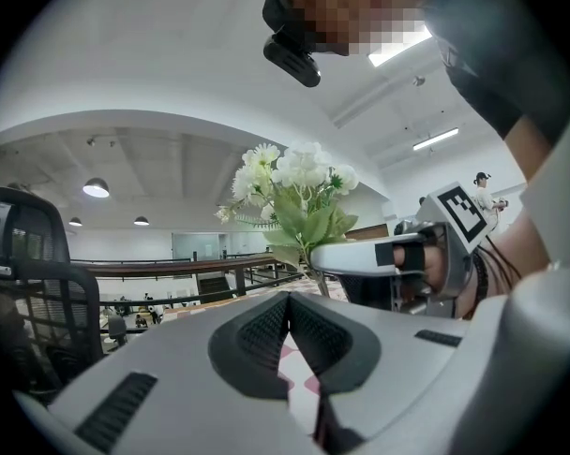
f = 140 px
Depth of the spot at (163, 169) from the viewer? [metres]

3.162 m.

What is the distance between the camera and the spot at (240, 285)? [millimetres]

969 mm.

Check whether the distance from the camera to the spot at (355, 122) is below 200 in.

Yes.

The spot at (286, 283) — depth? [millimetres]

1289 mm.

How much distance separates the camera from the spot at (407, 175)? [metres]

3.655 m.

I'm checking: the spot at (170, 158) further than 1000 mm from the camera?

Yes.

